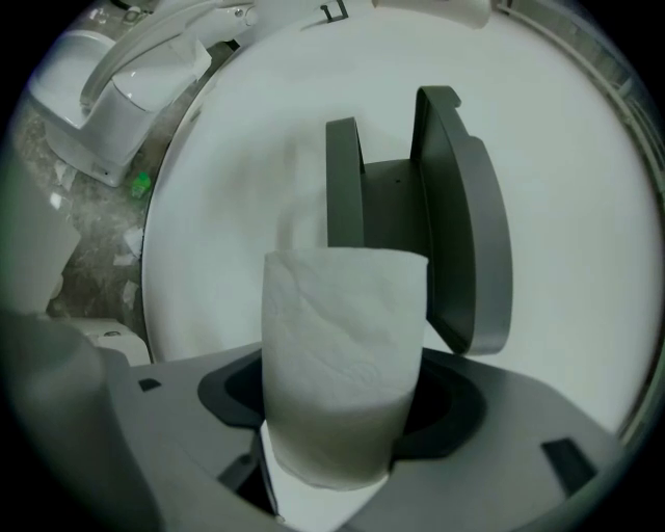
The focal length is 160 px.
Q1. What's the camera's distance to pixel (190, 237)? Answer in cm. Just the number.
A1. 23.2

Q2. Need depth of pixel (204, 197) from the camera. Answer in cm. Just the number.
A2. 22.7

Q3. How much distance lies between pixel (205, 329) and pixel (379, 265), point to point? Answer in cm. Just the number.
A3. 30.4

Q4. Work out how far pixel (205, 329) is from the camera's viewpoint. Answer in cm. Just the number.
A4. 21.4

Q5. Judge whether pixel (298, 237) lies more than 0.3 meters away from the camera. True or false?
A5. false

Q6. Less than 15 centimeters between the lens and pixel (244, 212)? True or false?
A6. false

